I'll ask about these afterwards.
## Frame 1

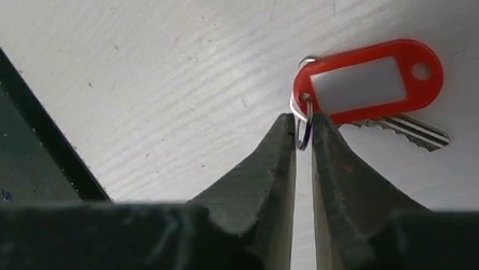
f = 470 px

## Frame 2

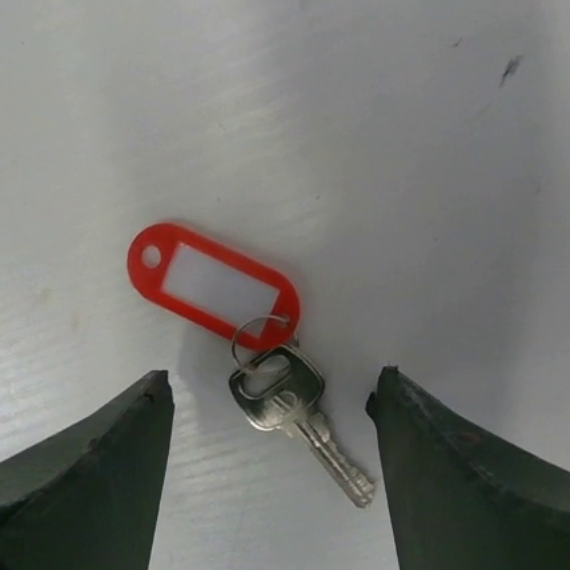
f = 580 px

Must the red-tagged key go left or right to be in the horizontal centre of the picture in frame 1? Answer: Left.
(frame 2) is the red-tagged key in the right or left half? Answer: Left.
